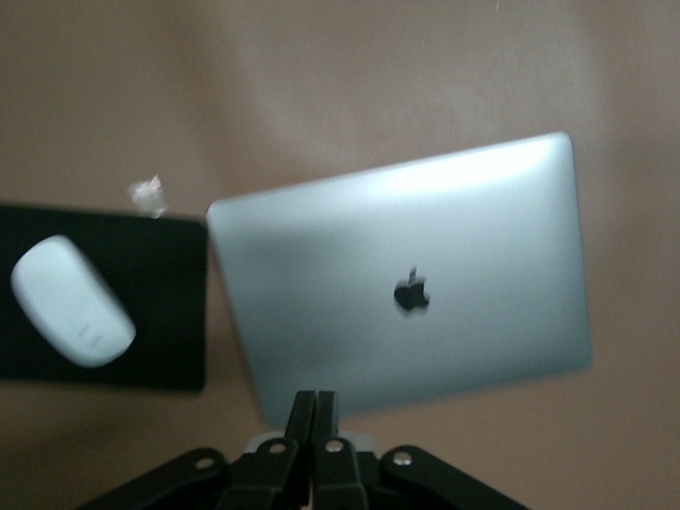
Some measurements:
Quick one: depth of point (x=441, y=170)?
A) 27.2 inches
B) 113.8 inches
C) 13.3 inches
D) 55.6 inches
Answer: C) 13.3 inches
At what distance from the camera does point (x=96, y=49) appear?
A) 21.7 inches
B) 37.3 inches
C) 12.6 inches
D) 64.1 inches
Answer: C) 12.6 inches
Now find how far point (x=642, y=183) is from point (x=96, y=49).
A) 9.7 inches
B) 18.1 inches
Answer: B) 18.1 inches
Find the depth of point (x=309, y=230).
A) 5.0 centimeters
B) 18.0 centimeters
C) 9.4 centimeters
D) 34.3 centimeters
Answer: D) 34.3 centimeters
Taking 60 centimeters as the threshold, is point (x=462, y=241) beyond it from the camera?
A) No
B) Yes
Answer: A) No
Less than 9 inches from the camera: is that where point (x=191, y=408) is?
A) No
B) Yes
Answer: A) No
